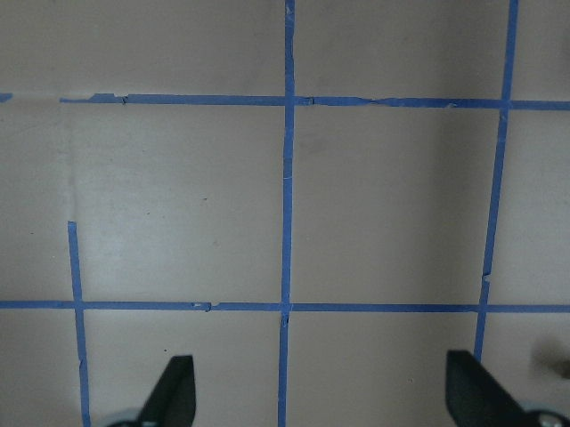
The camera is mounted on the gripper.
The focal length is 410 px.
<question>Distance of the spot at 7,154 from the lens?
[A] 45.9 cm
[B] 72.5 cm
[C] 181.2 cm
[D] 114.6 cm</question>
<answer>A</answer>
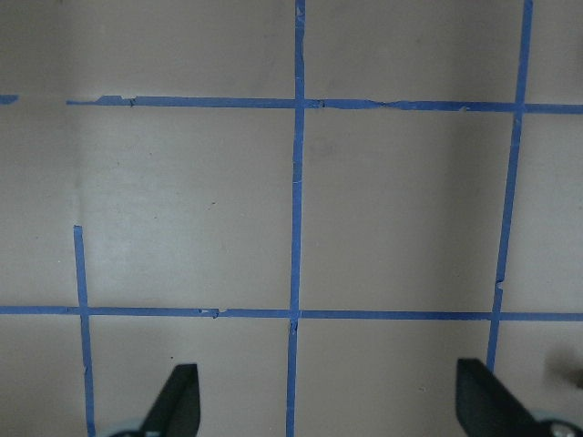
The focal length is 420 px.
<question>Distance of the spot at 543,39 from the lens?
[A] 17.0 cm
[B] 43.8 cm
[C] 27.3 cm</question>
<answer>B</answer>
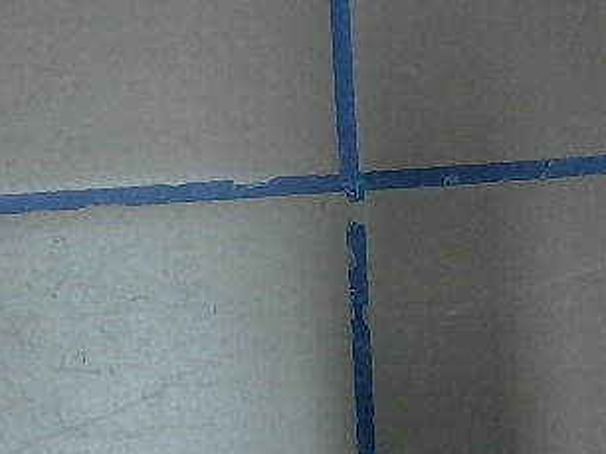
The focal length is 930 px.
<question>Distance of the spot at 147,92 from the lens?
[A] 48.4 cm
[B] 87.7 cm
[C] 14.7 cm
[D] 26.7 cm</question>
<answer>A</answer>
